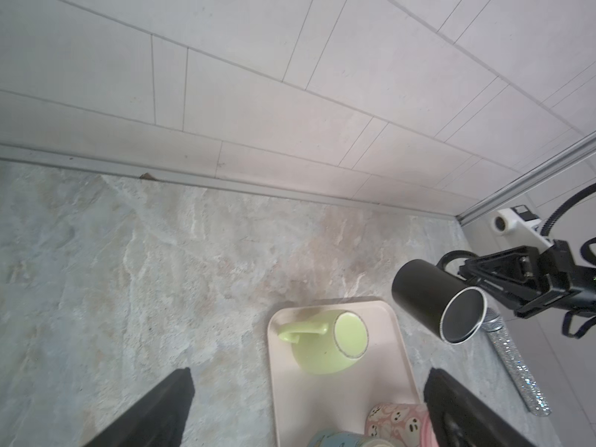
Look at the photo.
Query: Please identify which of the surface at [155, 149] and the surface at [108, 210] is nearest the camera.
Result: The surface at [108, 210].
Query: Depth ordering question: the surface at [38, 374] in front of the surface at [285, 360] relative to the camera?
Result: Yes.
Query: Work out how far the surface at [282, 195] is from the camera's viewpoint. No need to be exact.
Result: Approx. 52 centimetres.
Query: Would you say the surface at [377, 91] lies more than 60 centimetres from where the camera is?
Result: No.
